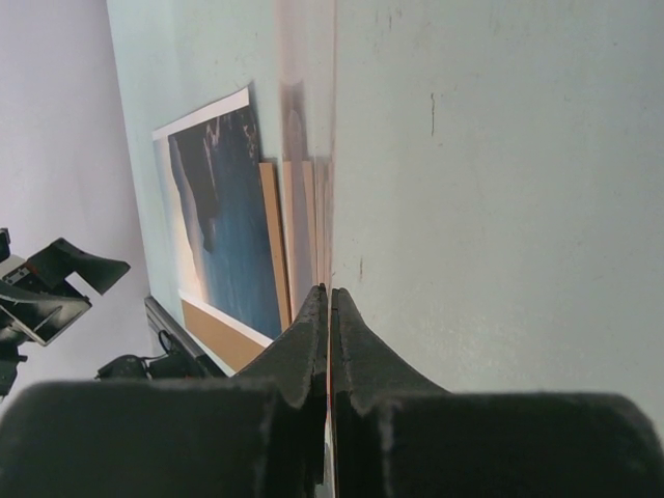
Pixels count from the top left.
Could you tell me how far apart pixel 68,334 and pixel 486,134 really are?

~108.9 cm.

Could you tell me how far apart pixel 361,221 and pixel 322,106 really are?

~10.1 cm.

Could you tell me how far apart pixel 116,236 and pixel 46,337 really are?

~54.7 cm.

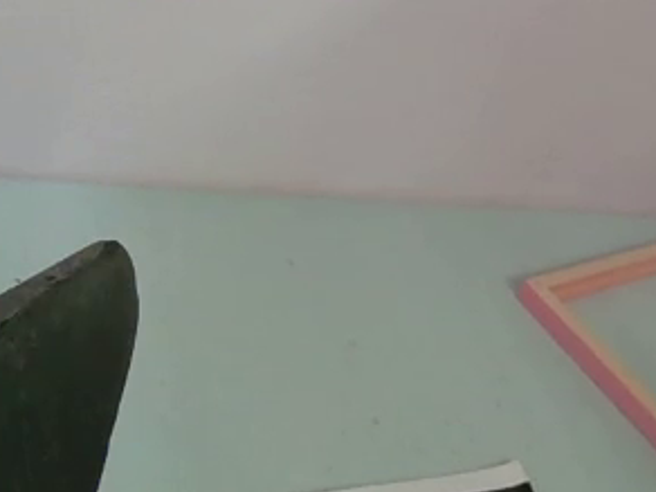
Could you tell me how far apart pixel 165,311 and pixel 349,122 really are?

~22.7 cm.

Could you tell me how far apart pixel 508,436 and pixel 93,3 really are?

~42.4 cm.

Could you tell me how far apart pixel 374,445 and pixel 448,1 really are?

~34.5 cm.

